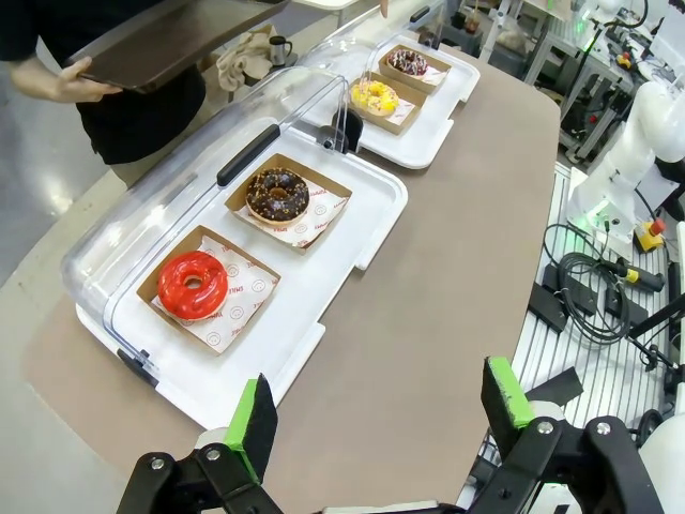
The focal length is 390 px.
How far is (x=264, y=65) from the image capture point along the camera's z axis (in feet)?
5.03

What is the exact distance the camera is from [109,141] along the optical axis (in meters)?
0.61

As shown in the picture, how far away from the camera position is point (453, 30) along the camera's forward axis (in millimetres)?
2172

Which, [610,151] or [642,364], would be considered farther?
[610,151]

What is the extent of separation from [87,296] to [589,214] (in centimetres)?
103.8

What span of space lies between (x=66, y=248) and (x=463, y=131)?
1.65 meters

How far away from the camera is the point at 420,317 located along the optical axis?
521mm

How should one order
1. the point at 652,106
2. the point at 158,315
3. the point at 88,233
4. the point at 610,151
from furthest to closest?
the point at 610,151
the point at 652,106
the point at 158,315
the point at 88,233

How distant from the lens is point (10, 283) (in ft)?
4.28

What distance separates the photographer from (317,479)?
0.40 m

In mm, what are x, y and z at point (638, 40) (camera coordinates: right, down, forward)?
(2311, -1729, 1995)

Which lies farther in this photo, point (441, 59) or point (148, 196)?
point (441, 59)

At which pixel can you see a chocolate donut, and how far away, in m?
(276, 193), 0.549 m

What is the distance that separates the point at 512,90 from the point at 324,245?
27.93 inches

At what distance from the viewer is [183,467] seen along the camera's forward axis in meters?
0.09

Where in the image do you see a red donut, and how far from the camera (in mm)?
(194, 283), 471 mm

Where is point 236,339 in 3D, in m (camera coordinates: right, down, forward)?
(-0.130, 0.095, 0.460)

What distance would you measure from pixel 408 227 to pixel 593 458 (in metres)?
0.53

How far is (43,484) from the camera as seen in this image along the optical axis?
950 millimetres

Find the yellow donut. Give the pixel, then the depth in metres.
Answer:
(374,96), 0.705 metres
